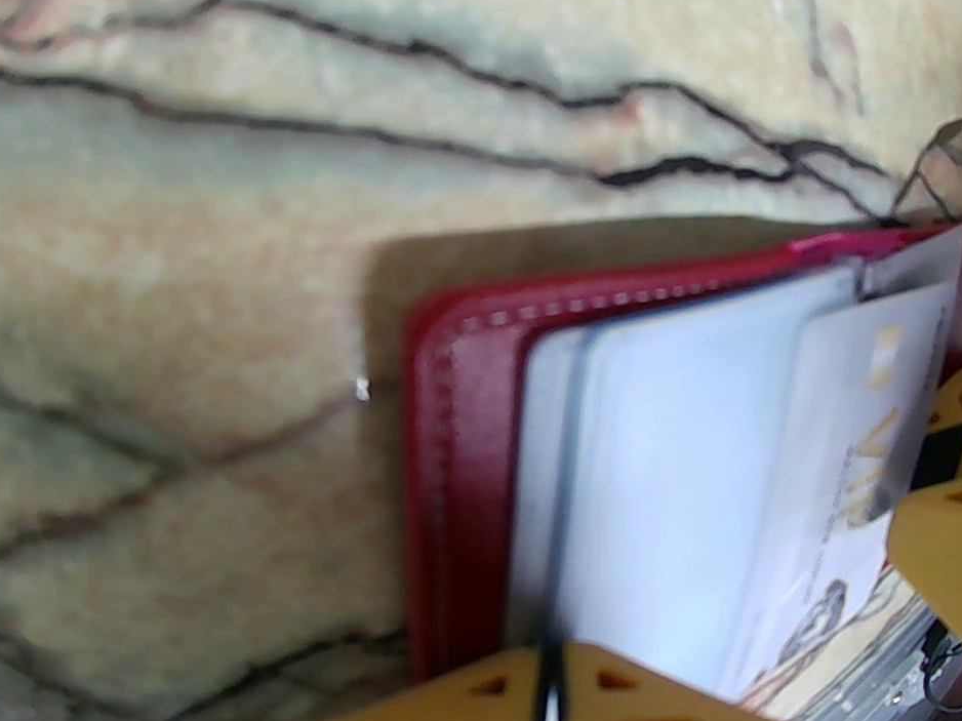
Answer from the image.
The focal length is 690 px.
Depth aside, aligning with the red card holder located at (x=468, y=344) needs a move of 0.3 cm left and 5.1 cm up.
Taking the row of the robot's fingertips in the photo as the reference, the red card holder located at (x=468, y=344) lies above it.
